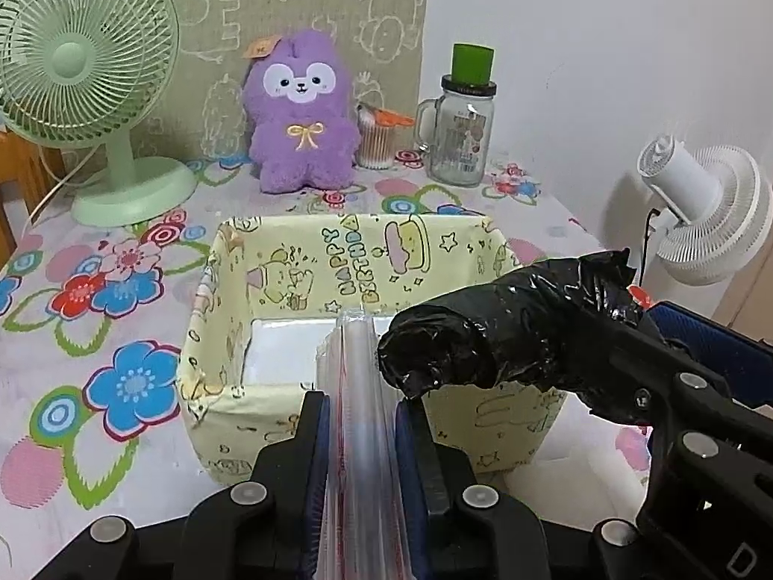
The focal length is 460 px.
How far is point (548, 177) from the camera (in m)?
0.772
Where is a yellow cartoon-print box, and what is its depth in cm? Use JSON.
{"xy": [289, 266], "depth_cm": 32.1}
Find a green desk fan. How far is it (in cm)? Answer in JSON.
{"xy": [82, 37], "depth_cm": 31.5}
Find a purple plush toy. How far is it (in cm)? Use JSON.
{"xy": [298, 91], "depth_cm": 51.7}
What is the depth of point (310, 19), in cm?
54.9
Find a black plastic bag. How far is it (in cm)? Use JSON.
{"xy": [492, 334], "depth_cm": 11.3}
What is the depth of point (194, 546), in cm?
6.2
